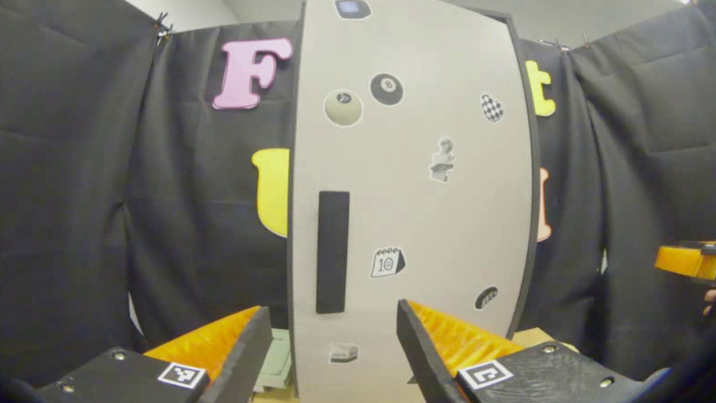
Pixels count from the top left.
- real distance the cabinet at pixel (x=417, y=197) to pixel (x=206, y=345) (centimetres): 38
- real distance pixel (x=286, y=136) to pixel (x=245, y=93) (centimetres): 29
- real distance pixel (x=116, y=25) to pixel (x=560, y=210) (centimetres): 190
